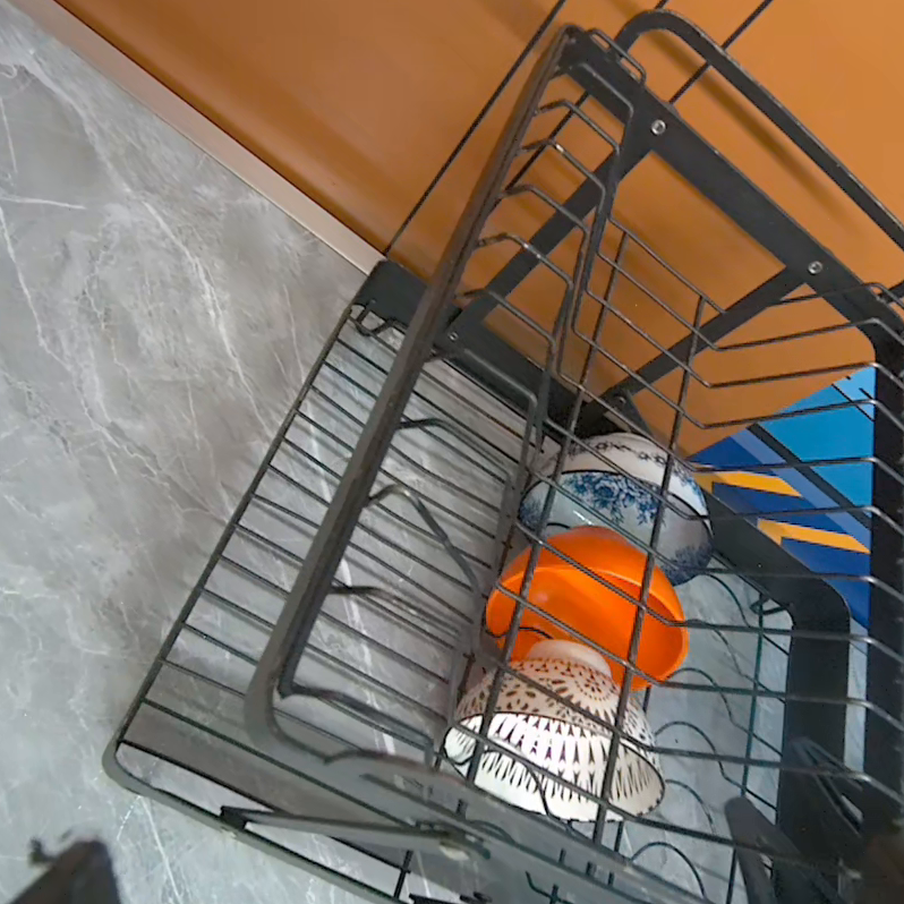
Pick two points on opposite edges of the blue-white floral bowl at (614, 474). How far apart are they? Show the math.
Real span ≈ 9.1 cm
Edge pixels: (558, 473), (707, 527)
Span in the image = √((707 − 558)² + (527 − 473)²) = 158 px
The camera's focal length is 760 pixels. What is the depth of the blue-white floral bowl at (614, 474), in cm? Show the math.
Distance from the camera = focal length × real span / span in the image = 760 × 9.1 / 158 = 43.8 cm
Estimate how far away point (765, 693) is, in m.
0.550
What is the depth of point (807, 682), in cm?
55.7
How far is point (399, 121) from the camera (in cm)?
46.5
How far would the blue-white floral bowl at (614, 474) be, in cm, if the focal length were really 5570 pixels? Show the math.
Distance from the camera = focal length × real span / span in the image = 5570 × 9.1 / 158 = 320.8 cm
